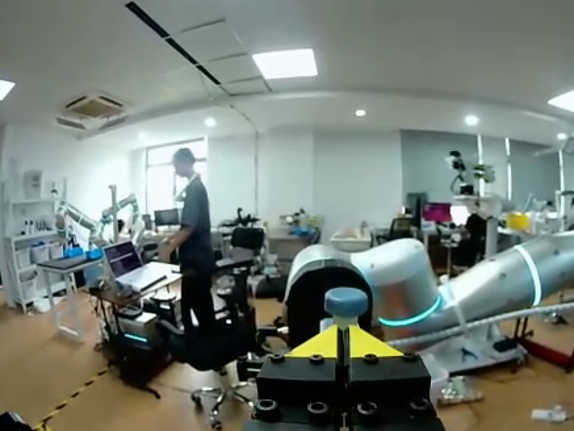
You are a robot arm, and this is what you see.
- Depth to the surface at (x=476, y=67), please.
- ~7.0 feet.
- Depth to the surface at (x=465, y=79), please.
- ~8.1 feet.
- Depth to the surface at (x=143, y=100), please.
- ~10.4 feet.
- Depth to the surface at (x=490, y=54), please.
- ~5.9 feet.
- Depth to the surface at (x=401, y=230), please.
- ~13.9 feet.
